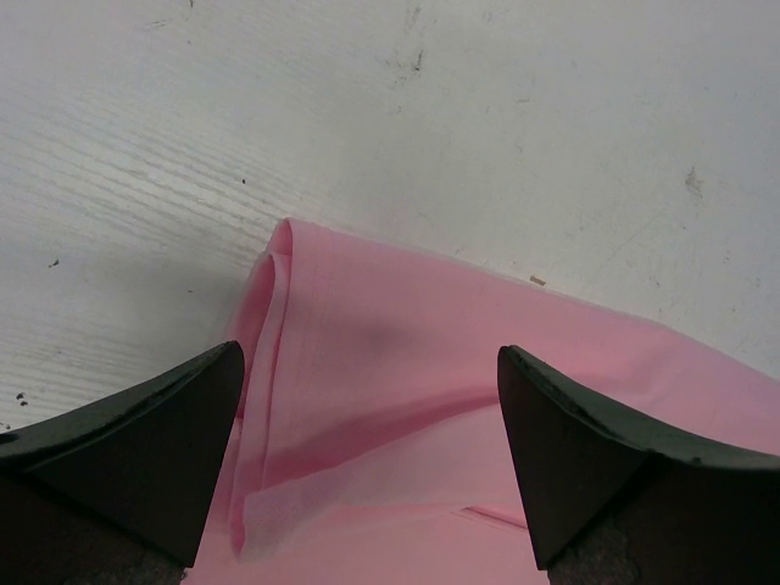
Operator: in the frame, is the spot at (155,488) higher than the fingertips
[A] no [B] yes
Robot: A
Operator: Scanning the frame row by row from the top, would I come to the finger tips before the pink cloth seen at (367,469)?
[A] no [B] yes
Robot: B
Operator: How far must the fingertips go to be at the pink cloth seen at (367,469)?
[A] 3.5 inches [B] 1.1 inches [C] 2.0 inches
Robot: A
